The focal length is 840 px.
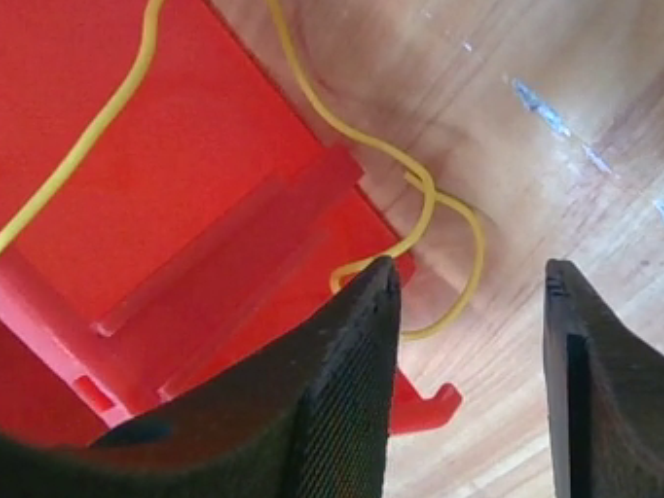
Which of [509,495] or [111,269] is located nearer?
[111,269]

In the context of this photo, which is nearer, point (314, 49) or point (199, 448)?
point (199, 448)

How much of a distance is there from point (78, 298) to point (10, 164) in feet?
0.082

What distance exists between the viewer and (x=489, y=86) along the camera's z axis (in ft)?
0.528

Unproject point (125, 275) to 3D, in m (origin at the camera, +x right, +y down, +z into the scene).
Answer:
(-0.034, 0.004, 0.153)

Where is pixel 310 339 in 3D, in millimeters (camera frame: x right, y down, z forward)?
(-2, 11, 108)

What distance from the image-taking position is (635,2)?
0.132m

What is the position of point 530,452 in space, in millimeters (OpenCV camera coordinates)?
(54, 55, 225)

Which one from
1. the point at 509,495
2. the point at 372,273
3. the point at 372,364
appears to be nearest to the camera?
the point at 372,364

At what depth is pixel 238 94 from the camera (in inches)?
7.31

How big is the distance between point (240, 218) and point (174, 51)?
4.0cm

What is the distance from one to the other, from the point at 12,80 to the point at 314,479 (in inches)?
4.05

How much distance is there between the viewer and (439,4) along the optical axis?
0.514ft

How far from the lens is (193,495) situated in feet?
0.176

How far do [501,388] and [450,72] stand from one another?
0.295ft

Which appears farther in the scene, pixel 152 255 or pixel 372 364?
pixel 152 255

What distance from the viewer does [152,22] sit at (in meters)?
0.175

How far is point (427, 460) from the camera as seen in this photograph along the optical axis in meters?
0.256

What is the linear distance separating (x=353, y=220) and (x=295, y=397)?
0.106 m

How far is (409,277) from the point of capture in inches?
8.03

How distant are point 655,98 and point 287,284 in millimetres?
79

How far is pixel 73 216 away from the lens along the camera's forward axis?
0.497ft

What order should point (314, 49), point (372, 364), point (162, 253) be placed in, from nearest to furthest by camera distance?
point (372, 364), point (162, 253), point (314, 49)
